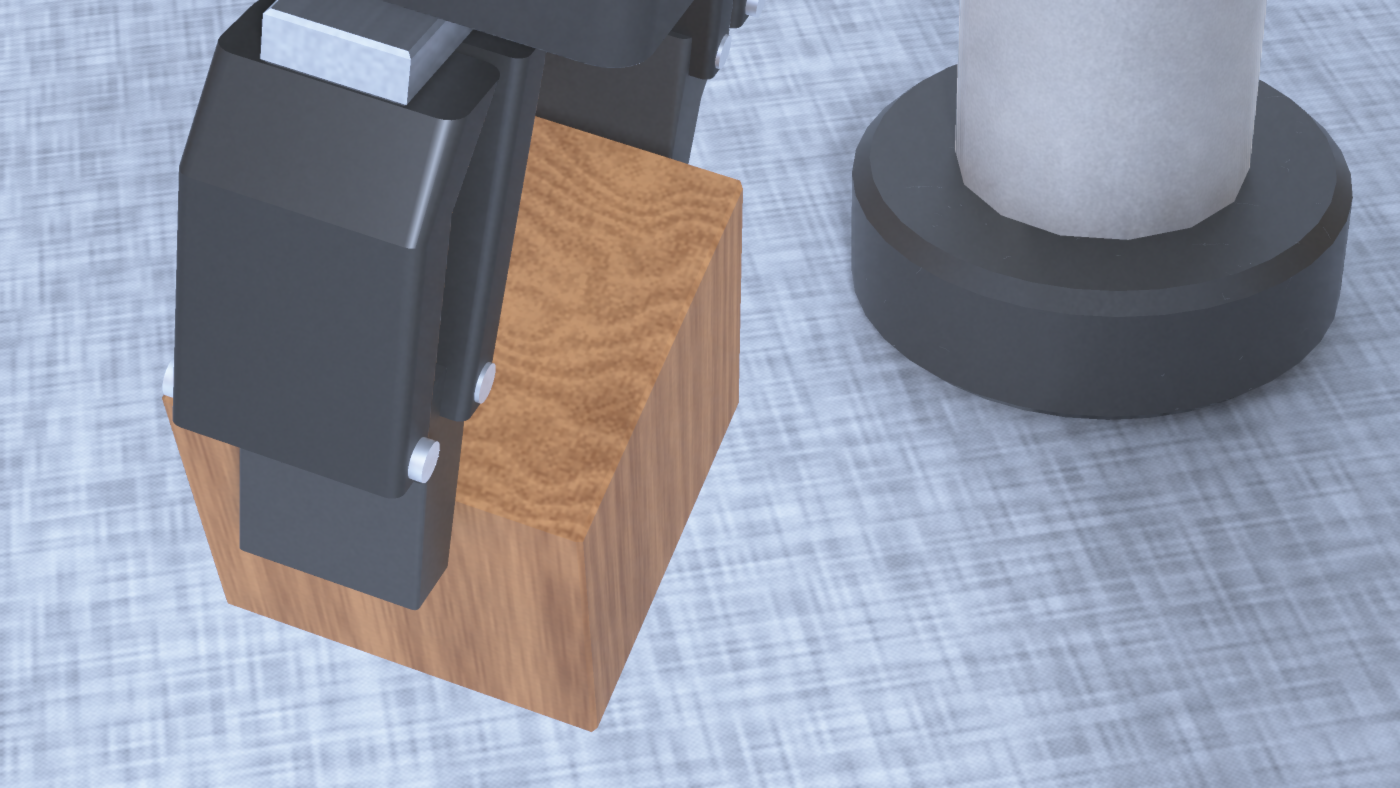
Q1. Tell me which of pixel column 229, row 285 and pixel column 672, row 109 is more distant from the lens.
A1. Of pixel column 229, row 285 and pixel column 672, row 109, the camera is farther from pixel column 672, row 109.

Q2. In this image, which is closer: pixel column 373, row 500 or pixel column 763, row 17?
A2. Looking at pixel column 373, row 500 and pixel column 763, row 17, the camera sits closer to pixel column 373, row 500.

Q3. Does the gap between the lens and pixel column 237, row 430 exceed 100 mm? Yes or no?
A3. yes

